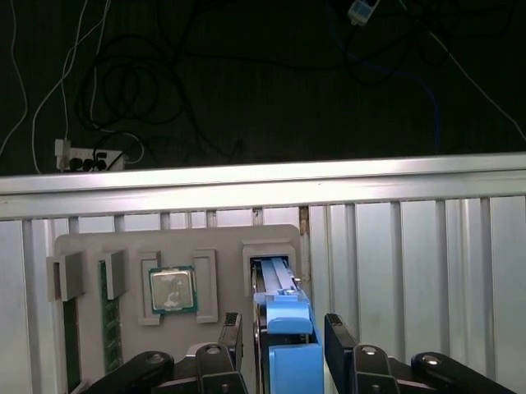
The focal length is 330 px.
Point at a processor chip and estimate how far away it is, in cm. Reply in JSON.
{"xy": [173, 288], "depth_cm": 26.0}
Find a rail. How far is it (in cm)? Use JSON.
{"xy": [263, 184], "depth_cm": 28.1}
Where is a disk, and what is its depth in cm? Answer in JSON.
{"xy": [289, 361], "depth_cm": 12.1}
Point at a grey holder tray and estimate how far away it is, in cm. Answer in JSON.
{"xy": [131, 245], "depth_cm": 27.0}
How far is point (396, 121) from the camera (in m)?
1.111
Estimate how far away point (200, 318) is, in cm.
26.2
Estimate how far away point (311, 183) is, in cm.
28.1
